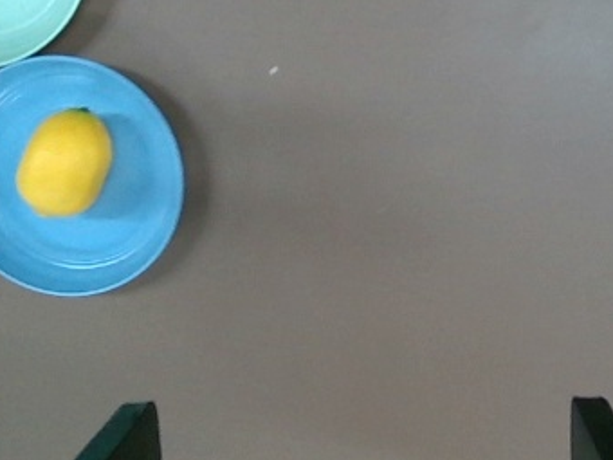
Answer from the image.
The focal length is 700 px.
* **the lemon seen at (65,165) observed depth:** 523 mm
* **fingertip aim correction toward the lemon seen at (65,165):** Left by 247 mm, then up by 13 mm
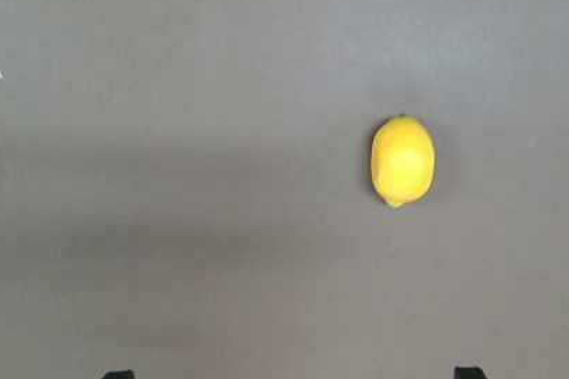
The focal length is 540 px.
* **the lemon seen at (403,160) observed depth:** 508 mm
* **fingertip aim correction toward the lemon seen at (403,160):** Right by 82 mm, then up by 41 mm
